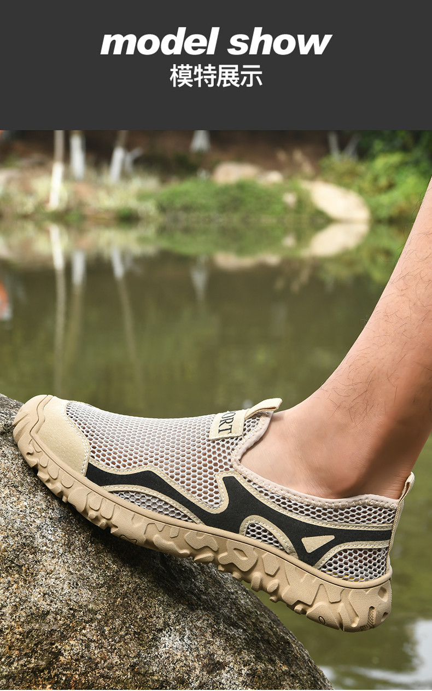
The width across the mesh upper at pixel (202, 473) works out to 90 millimetres.
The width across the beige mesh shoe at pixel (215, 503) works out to 117 millimetres.
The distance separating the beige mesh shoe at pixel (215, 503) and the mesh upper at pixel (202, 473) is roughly 24 millimetres.
